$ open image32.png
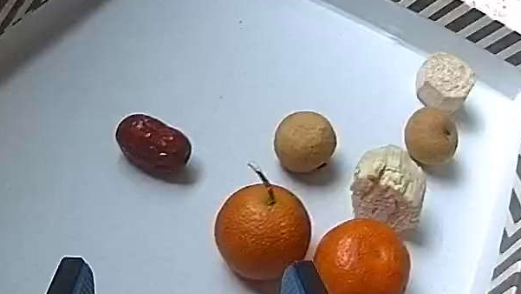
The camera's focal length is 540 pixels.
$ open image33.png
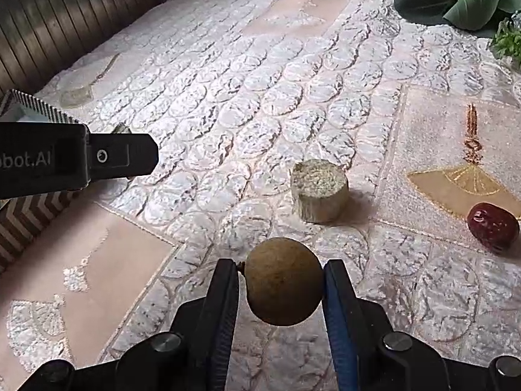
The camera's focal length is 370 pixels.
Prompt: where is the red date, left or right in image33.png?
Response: Right

